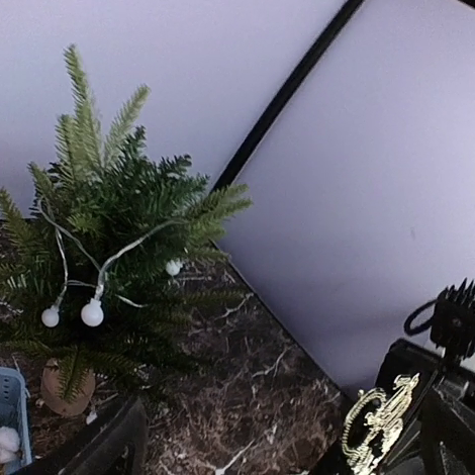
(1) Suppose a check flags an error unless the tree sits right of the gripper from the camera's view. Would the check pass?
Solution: No
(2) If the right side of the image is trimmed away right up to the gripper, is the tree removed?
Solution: No
